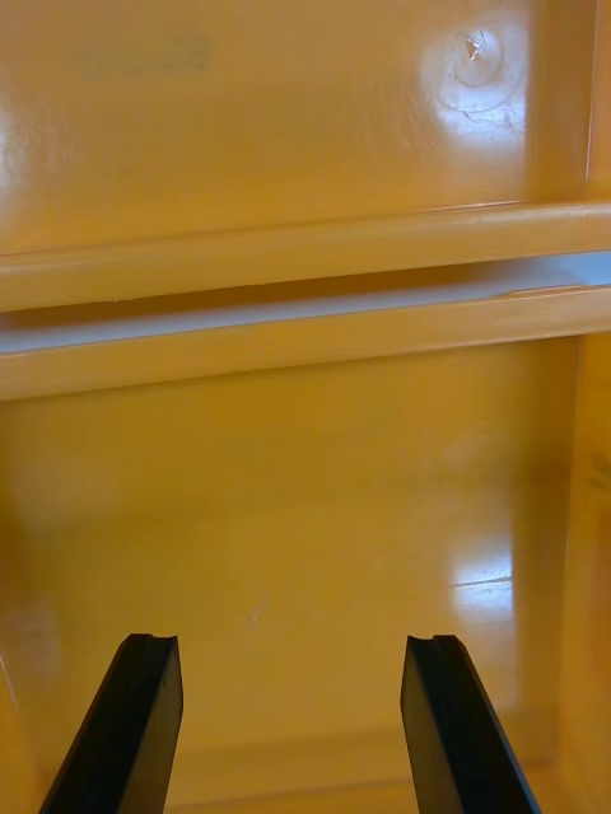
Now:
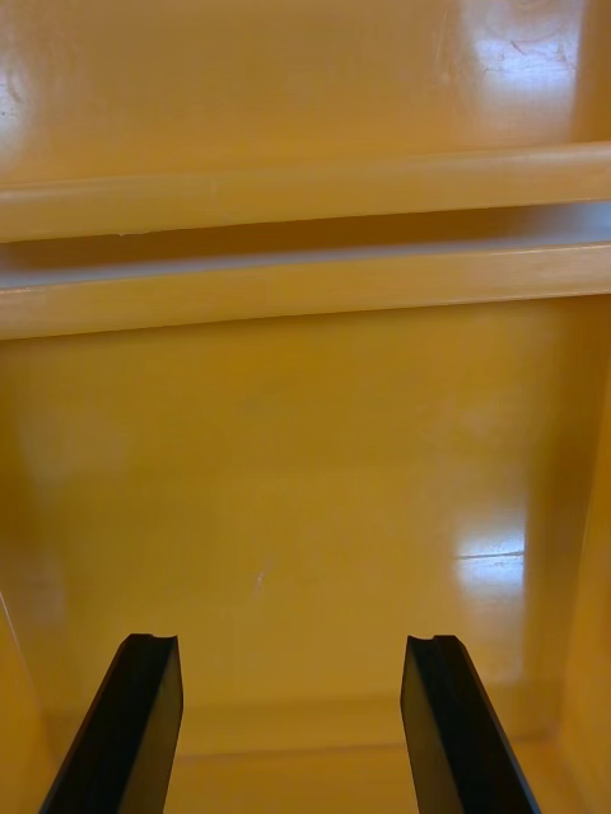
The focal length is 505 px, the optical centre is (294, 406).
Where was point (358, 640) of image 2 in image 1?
[355, 674]
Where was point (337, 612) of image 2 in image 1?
[333, 646]
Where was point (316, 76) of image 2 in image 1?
[289, 146]
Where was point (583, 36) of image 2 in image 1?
[526, 106]
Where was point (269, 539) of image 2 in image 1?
[263, 578]
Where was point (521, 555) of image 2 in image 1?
[507, 580]
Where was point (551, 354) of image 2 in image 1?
[521, 387]
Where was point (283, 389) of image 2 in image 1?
[270, 432]
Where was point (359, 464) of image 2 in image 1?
[347, 500]
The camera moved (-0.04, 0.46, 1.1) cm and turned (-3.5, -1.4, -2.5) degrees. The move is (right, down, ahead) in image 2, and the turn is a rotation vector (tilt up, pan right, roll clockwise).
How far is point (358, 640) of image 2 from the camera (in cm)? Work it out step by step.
In image 1: (355, 674)
Lens distortion: small
Without the rotation = (355, 674) rotated by (3.5, 1.4, 2.5) degrees = (355, 639)
Parallax in x = 355 - 358 = -3 px, too small to triangulate
Depth by eye ≈ 27.4 cm
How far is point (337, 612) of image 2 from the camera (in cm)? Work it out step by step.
In image 1: (333, 646)
Lens distortion: small
Without the rotation = (333, 646) rotated by (3.5, 1.4, 2.5) degrees = (335, 611)
Parallax in x = 335 - 337 = -2 px, too small to triangulate
Depth by eye ≈ 26.7 cm
